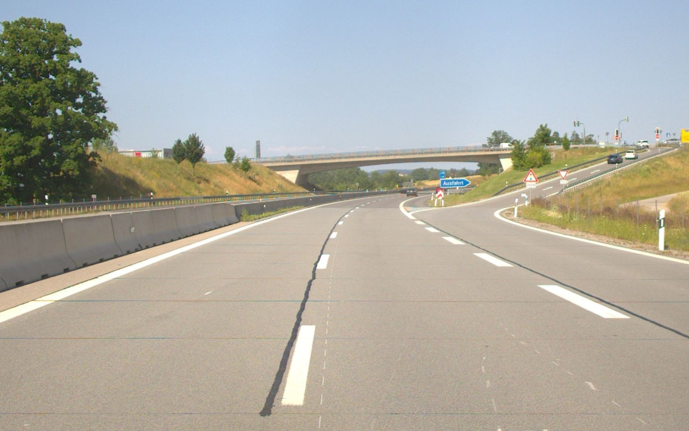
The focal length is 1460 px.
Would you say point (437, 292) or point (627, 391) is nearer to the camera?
point (627, 391)

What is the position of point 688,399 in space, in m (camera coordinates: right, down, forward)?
(2.52, 1.33, 10.65)

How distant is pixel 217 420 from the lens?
381 inches

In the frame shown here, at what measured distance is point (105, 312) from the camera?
17795 millimetres

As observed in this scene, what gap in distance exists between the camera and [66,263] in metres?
27.0

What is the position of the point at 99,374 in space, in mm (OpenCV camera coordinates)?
(-2018, 1304, 12075)

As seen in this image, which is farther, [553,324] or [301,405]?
[553,324]

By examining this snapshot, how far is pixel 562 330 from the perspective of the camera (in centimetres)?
1580

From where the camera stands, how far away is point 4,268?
22.7 m

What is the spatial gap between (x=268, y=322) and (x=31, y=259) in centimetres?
915

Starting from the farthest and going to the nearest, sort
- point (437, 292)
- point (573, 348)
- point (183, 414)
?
point (437, 292) > point (573, 348) > point (183, 414)

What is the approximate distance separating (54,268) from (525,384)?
1575 cm

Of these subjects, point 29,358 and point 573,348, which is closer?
point 29,358

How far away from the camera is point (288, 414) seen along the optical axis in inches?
388

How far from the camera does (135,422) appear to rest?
31.4 feet

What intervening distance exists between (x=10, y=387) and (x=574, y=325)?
738 centimetres

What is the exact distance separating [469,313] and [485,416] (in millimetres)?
8167

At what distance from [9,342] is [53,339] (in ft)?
1.63

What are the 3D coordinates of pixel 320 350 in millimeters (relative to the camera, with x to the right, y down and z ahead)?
(-228, 1264, 13730)

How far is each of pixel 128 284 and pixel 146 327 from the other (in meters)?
6.90

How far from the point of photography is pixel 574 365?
1261 cm

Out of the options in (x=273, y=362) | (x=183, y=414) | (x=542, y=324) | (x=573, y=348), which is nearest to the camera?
(x=183, y=414)

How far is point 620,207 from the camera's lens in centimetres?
5901
